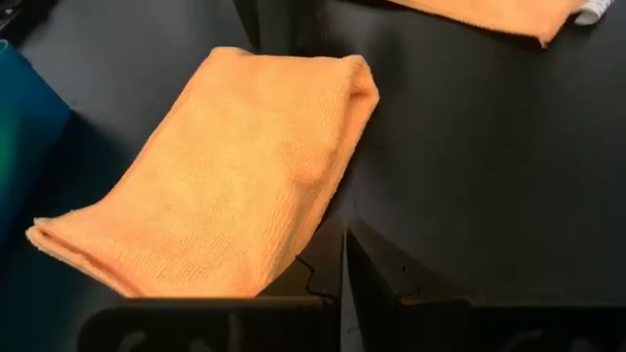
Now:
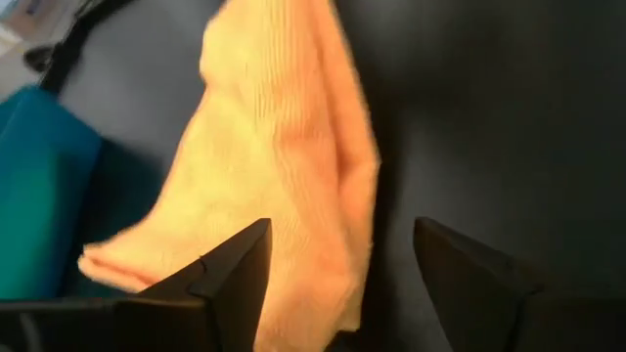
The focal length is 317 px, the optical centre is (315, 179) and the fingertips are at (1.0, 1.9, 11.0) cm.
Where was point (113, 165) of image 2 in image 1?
[80, 141]
